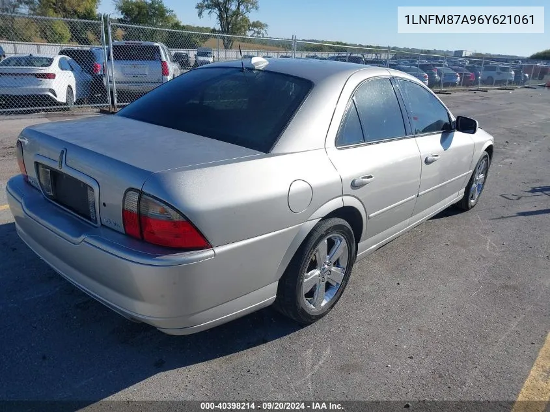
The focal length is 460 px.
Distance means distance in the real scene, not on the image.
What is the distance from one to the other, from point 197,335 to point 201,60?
19.9 m

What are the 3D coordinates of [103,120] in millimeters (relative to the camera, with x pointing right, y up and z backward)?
(-1207, 601, -3242)

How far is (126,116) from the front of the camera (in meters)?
3.36

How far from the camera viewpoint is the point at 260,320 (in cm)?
311

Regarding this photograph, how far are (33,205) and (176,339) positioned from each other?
3.97 ft

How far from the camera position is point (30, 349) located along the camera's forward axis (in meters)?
2.66

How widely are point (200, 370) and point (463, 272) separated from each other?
2542mm

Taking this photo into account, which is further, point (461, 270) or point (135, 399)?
point (461, 270)

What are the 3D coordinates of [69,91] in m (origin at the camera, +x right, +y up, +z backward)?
(-5.03, 2.80, -11.23)

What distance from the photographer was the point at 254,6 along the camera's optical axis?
195 feet

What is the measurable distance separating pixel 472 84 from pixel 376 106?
2776 cm

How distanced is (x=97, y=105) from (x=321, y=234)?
9.83m

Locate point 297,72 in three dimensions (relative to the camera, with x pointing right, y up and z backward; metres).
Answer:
(0.16, 0.96, -3.30)

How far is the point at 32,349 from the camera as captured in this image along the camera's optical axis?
2.66m

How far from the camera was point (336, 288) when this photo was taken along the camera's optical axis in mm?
3258

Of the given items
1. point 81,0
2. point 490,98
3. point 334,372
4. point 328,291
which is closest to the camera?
point 334,372

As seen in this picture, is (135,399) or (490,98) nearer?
(135,399)

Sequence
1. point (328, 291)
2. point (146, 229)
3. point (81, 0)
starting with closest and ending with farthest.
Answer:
point (146, 229), point (328, 291), point (81, 0)

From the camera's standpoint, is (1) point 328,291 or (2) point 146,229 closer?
(2) point 146,229

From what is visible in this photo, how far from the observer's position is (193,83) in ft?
11.6

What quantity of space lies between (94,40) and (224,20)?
126 ft

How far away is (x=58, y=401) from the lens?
2312mm

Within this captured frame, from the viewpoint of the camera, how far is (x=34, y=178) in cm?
296
